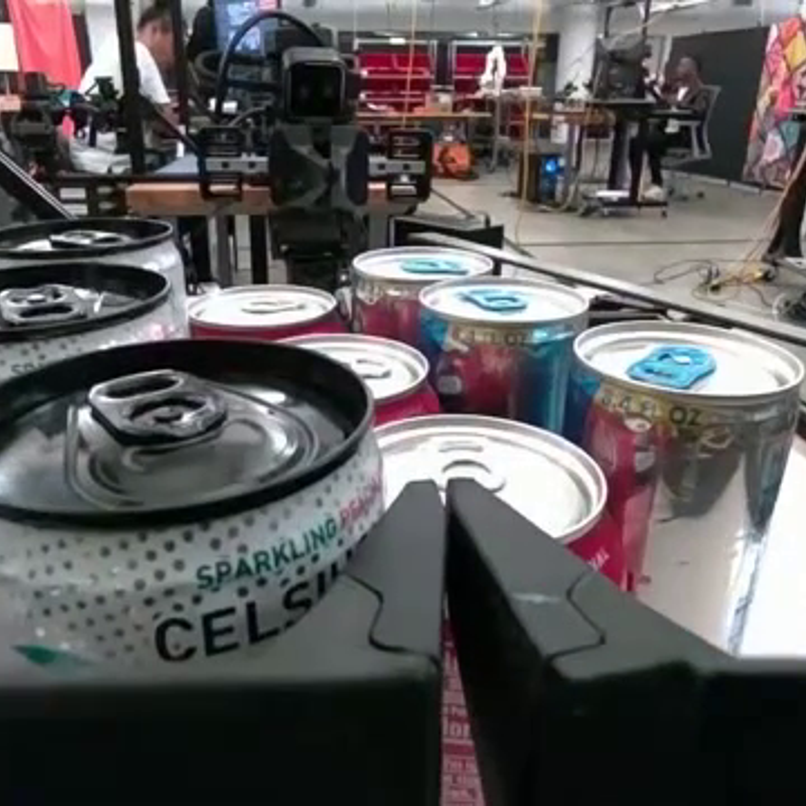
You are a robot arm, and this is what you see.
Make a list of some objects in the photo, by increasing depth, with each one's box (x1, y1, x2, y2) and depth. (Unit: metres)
red soda can: [376, 414, 616, 806], 0.148 m
silver can with blue tab: [564, 322, 806, 652], 0.159 m
red soda can: [284, 334, 439, 425], 0.191 m
silver can with blue tab: [421, 278, 587, 432], 0.207 m
office chair: [663, 85, 721, 199], 5.169 m
black computer tower: [517, 152, 566, 204], 5.421 m

